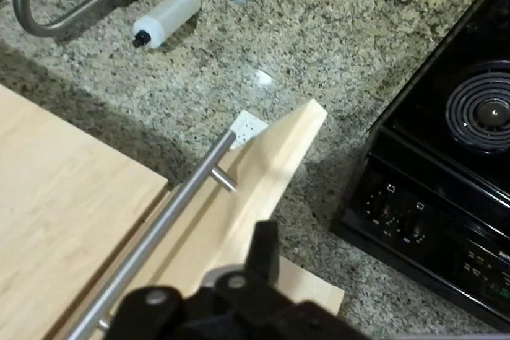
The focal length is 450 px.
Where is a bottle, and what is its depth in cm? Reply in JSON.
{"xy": [163, 20], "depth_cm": 97.3}
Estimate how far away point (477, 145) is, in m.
0.986
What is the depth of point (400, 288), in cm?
100.5
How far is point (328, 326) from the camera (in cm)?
9.1
